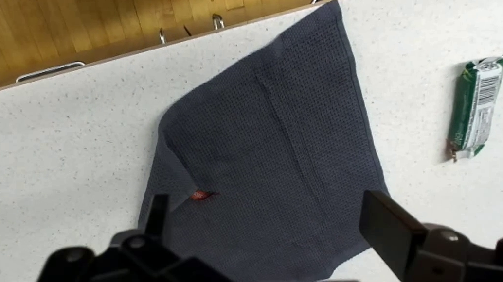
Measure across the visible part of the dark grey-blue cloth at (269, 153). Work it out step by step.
Real span ~ 28.8 cm
Opposite edges: (148, 184), (369, 129)
Apparent span = sqrt((369 - 148)**2 + (184 - 129)**2) = 228 px
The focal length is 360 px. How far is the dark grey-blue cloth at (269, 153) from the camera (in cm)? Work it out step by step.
Distance = focal length * real span / apparent span = 360 * 28.8 / 228 = 45.5 cm
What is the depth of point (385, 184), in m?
0.485
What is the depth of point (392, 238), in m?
0.133
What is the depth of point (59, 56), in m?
1.195
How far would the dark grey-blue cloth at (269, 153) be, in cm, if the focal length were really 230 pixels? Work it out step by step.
Distance = focal length * real span / apparent span = 230 * 28.8 / 228 = 29.1 cm
